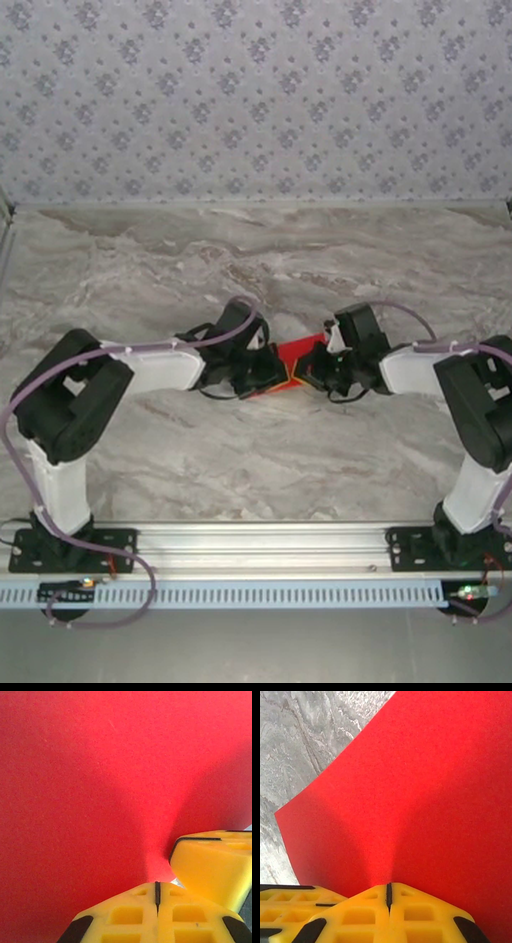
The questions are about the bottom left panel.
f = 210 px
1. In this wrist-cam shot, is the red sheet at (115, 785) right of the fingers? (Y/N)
N.
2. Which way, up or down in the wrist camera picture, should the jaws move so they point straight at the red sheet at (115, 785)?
The gripper should go up.
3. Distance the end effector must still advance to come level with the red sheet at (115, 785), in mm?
The red sheet at (115, 785) is 9 mm ahead.
